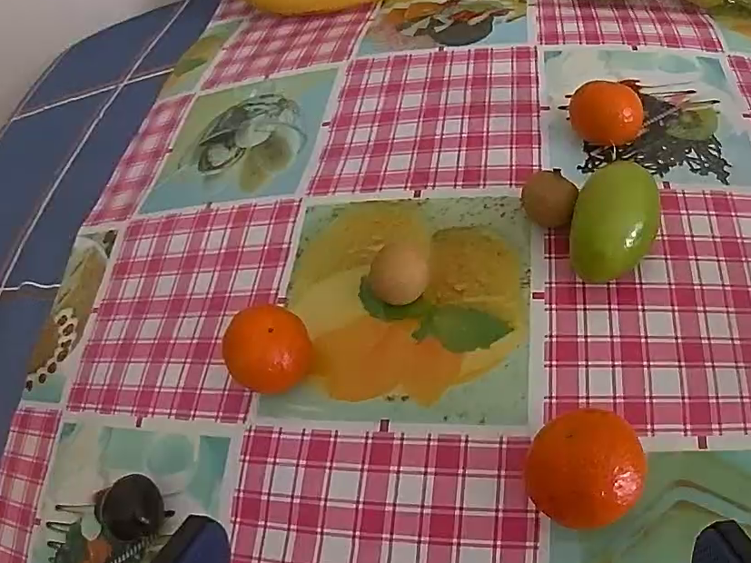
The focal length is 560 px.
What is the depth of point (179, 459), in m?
0.222
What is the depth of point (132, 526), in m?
0.195
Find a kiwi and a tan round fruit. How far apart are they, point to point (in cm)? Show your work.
Kiwi: pixel (549, 198), depth: about 23.1 cm
Tan round fruit: pixel (400, 275), depth: about 22.6 cm
Difference across the image: about 7.2 cm
Depth difference = 23.1 - 22.6 = 0.5 cm
Distance = sqrt(difference across the image^2 + depth difference^2) = sqrt(7.2^2 + 0.5^2) = 7.2 cm
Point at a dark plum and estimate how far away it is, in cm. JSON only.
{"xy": [132, 507], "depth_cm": 19.6}
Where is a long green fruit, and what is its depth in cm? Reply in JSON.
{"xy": [613, 221], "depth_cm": 20.8}
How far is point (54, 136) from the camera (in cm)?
38.3
